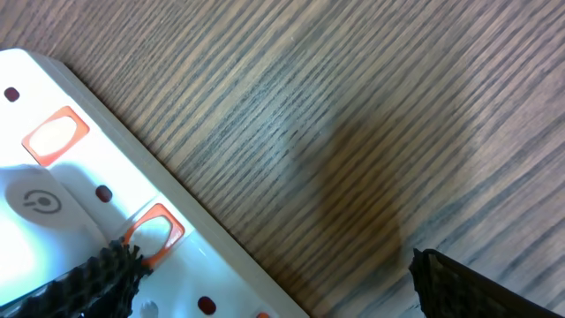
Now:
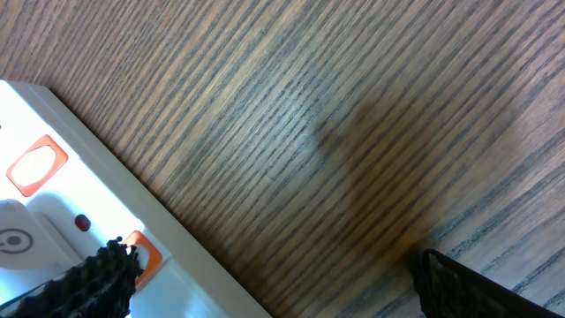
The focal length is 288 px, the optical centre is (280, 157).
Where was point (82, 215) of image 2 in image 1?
[103, 186]
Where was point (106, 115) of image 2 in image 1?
[125, 92]
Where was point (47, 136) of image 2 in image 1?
[68, 107]
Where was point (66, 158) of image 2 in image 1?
[87, 130]
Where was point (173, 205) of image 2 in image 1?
[190, 183]
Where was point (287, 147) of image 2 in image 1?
[308, 129]
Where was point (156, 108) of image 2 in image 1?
[179, 87]
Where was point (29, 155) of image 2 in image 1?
[48, 125]
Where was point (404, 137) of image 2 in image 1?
[419, 122]
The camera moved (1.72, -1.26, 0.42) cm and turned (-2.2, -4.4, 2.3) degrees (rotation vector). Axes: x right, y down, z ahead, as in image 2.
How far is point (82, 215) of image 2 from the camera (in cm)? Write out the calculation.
In image 1: (103, 186)
Lens distortion: small
With the camera's turn undone = (103, 186) rotated by (2.2, 4.4, -2.3) degrees = (134, 180)
Disparity in x = 134 - 82 = 52 px
Pixels from centre = 134 - 280 = -146 px
Depth = (focal length * move right - pixels from centre * move ahead) / disparity = (288 * 1.72 - (-146) * 0.42) / 52 = (495.36 - (-61.32)) / 52 = 556.68 / 52 = 10.7 cm
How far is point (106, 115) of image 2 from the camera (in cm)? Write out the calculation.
In image 1: (125, 92)
Lens distortion: small
With the camera's turn undone = (125, 92) rotated by (2.2, 4.4, -2.3) degrees = (149, 89)
Disparity in x = 149 - 106 = 43 px
Pixels from centre = 149 - 280 = -131 px
Depth = (focal length * move right - pixels from centre * move ahead) / disparity = (288 * 1.72 - (-131) * 0.42) / 43 = (495.36 - (-55.02)) / 43 = 550.38 / 43 = 12.8 cm
